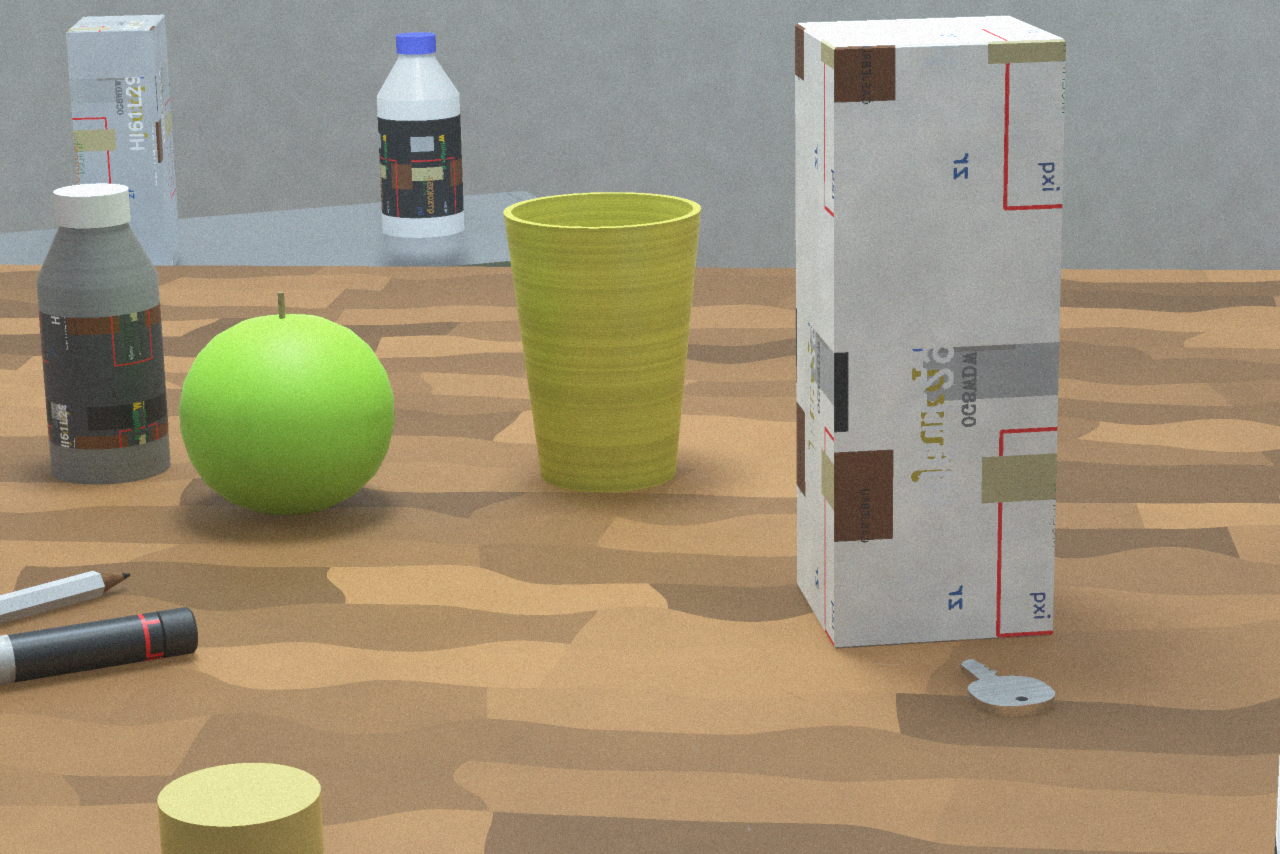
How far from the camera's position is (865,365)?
0.865 metres

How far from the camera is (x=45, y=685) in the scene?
870 millimetres

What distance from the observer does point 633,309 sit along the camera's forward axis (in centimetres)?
104.6

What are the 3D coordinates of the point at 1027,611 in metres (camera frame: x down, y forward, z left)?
(0.062, 0.894, -0.129)

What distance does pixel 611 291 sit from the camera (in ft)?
3.418

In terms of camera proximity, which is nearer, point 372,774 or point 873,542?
point 372,774

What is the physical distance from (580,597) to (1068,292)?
54.8cm

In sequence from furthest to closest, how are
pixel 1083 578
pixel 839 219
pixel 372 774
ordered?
pixel 1083 578 > pixel 839 219 > pixel 372 774

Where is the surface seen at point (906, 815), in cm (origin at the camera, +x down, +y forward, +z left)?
(11.0, 75.5, -7.5)

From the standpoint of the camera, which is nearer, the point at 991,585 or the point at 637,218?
the point at 991,585

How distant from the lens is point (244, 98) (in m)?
4.669

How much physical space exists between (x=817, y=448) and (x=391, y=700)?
16.7cm

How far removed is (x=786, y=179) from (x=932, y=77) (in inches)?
135.60

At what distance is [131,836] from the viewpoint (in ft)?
2.465

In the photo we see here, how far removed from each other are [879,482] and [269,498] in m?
0.265

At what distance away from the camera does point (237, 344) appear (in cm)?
102.3

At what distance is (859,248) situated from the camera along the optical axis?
33.65 inches

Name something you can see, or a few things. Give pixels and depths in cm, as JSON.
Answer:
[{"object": "cup", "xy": [605, 332], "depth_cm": 104.8}, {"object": "box", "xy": [928, 326], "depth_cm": 86.4}]
